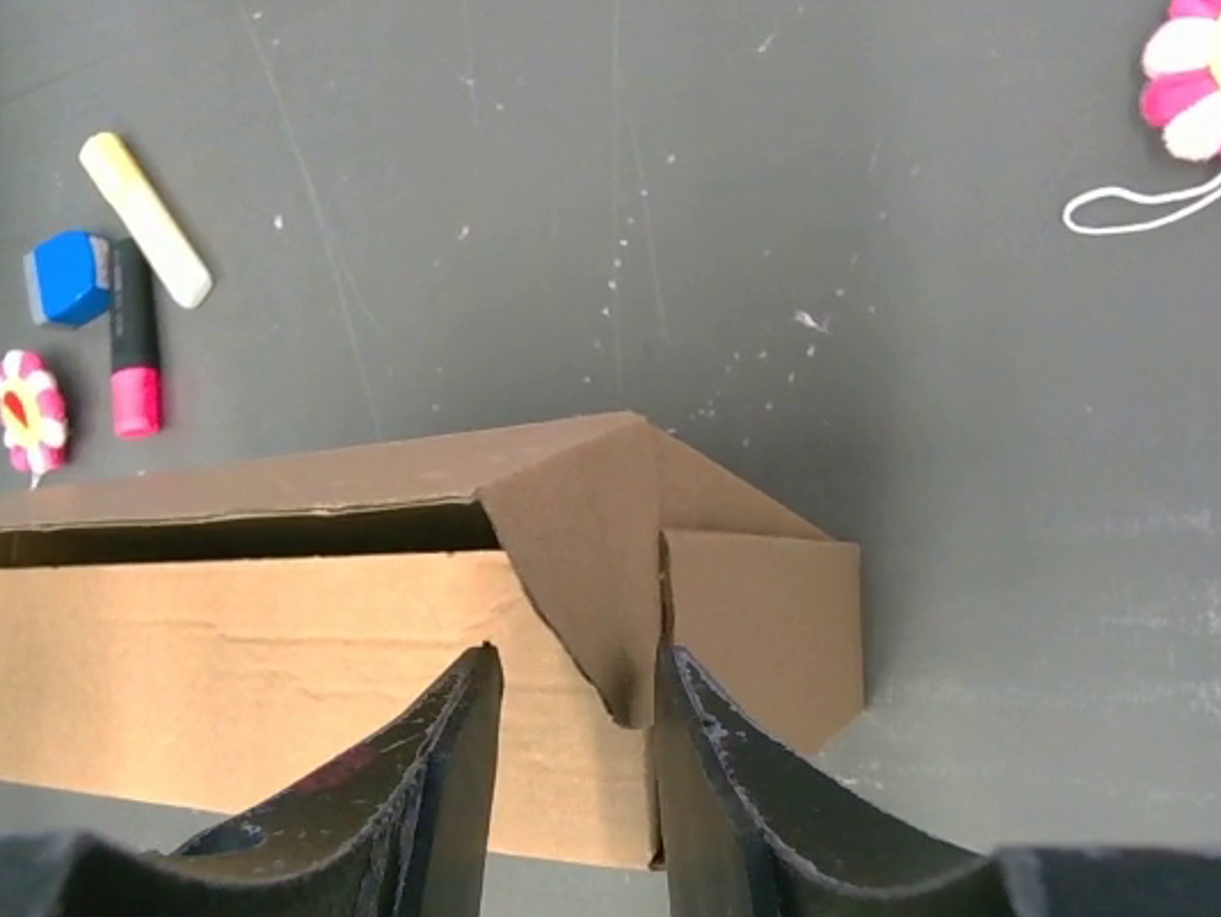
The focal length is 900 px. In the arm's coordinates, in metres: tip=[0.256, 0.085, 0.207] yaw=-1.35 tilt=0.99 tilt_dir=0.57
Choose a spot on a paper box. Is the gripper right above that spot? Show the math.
Paper box: at (179, 636)
Where the gripper would land: (576, 662)
Gap right in the picture ≈ -0.116 m
Gap up in the picture ≈ -0.003 m
Picture right, in the arm's axes = (cos(yaw), sin(yaw)) = (cos(-1.35), sin(-1.35)) = (0.219, -0.976)
Picture up, in the arm's axes = (-sin(yaw), cos(yaw)) = (0.976, 0.219)
Move = gap right * picture right + gap up * picture up = -0.116 * (0.219, -0.976) + (-0.003) * (0.976, 0.219) = (-0.028, 0.113) m
Target = tip + move = (0.256, 0.085) + (-0.028, 0.113) = (0.228, 0.198) m
Length of the move = sqrt((-0.028)^2 + 0.113^2) = 0.116 m
Lined up (within 0.02 m)? 0.116 >= 0.02, so no
